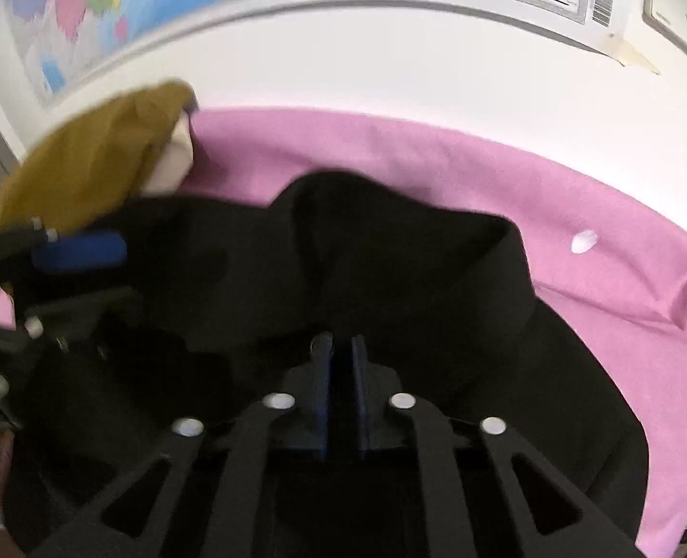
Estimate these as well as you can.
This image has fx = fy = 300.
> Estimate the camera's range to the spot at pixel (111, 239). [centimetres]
10.0 centimetres.
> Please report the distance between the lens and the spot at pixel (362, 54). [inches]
7.2 inches.
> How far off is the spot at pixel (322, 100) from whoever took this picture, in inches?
9.0 inches.
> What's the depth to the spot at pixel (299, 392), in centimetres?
8.5 centimetres.
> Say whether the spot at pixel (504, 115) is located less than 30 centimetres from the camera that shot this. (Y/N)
Y.
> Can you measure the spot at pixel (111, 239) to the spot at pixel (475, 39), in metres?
0.250 metres.
